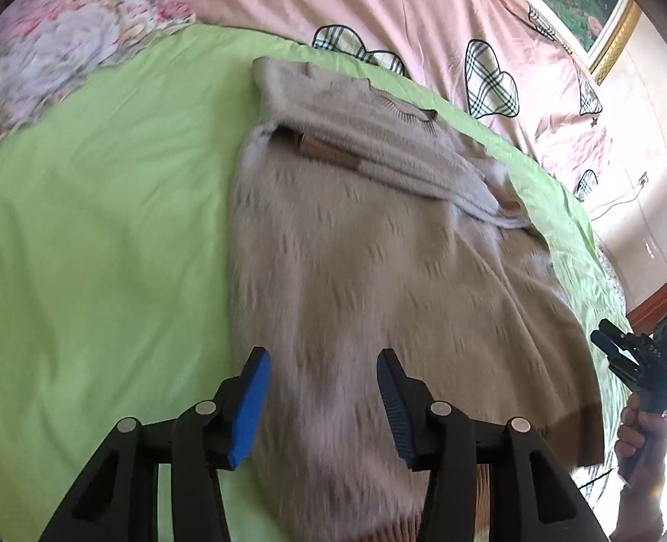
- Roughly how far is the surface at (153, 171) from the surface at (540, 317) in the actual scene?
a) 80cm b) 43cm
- b
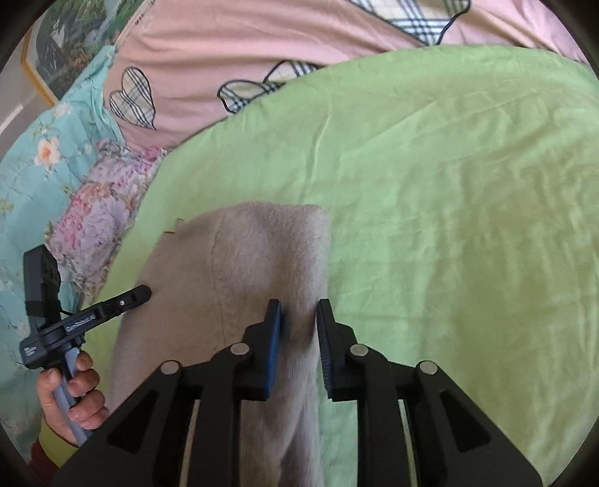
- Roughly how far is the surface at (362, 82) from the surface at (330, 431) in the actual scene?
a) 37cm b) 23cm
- a
